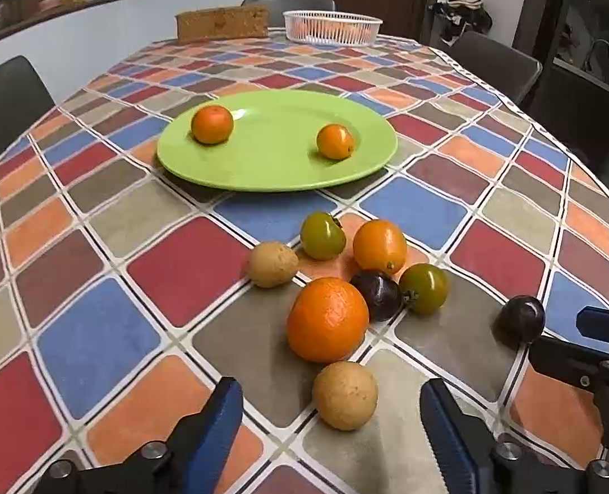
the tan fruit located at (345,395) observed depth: 12.7 centimetres
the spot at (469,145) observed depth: 35.9 centimetres
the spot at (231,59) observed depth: 60.9 centimetres
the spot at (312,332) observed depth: 14.0 centimetres
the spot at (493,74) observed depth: 62.9 centimetres
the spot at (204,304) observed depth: 18.4 centimetres
